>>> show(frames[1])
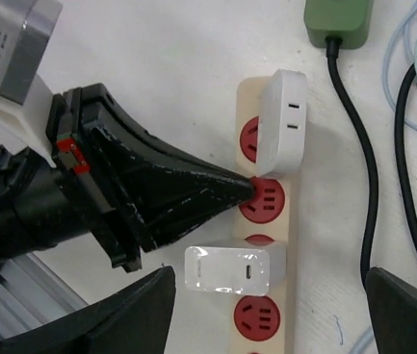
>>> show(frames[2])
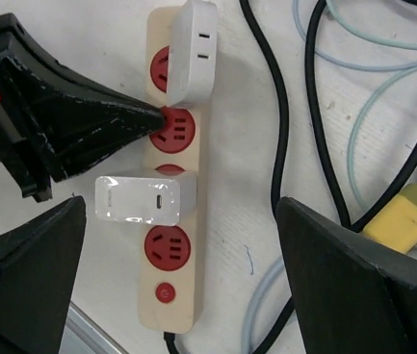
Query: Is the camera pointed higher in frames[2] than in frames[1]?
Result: no
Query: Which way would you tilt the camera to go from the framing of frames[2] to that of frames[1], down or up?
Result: up
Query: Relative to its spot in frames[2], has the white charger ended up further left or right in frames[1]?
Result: right
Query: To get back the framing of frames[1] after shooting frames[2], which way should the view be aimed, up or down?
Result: up
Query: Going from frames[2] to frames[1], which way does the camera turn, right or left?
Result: left
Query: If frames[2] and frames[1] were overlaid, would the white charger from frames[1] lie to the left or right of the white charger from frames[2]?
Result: right
